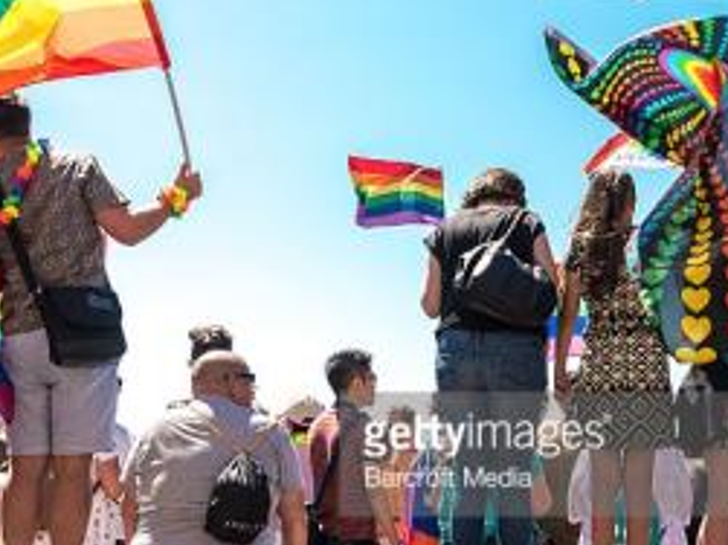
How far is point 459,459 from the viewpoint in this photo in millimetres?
5415

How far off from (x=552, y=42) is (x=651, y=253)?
2.64 ft

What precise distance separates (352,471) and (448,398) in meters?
3.26

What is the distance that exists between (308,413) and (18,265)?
4.96m

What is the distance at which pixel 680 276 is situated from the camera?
5512 mm

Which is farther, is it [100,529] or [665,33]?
[100,529]

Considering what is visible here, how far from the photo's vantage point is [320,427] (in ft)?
29.0

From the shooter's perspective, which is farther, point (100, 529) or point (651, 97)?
point (100, 529)

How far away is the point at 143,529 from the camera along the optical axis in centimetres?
519

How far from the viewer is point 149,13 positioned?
18.2ft

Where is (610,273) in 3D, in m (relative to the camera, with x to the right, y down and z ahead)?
(0.82, 0.00, 5.51)

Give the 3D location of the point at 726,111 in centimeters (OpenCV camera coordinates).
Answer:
(120, -54, 555)

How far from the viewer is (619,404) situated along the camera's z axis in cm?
545

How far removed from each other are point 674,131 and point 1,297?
7.66 feet

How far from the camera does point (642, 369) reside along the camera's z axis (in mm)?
5467

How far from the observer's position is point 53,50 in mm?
5614

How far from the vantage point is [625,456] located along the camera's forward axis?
5430 millimetres

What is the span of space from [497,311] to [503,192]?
0.54m

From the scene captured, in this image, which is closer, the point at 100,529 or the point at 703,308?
the point at 703,308

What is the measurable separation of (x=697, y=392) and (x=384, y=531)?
3552 millimetres

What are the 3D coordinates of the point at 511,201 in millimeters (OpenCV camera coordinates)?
(520, -253, 5802)
